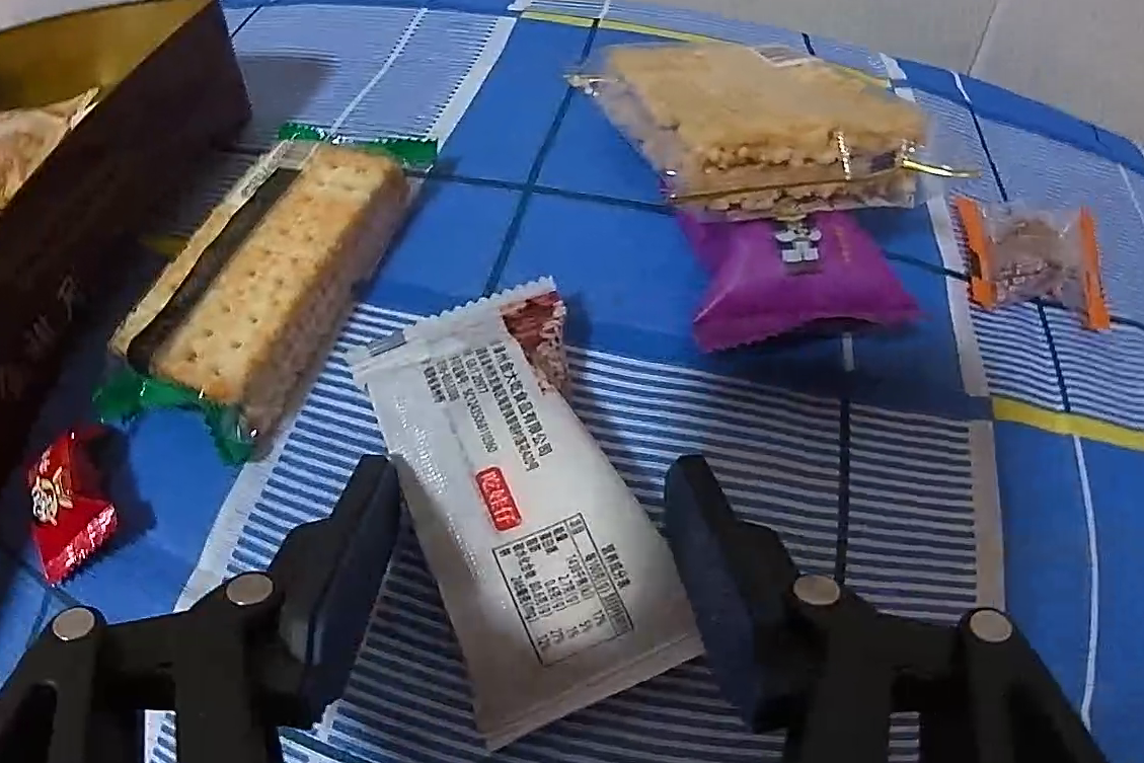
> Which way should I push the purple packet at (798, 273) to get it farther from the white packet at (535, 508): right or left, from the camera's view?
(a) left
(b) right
(b) right
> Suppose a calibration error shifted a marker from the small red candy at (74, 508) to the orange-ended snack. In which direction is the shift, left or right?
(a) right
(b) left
(a) right
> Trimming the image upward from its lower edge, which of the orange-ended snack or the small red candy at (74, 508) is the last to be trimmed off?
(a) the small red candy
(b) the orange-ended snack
(b) the orange-ended snack
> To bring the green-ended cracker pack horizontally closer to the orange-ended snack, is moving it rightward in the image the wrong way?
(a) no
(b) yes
(a) no
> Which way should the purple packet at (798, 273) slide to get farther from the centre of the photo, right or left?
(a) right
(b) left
(a) right
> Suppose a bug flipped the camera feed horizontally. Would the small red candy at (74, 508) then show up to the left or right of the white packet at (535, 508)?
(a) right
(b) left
(a) right
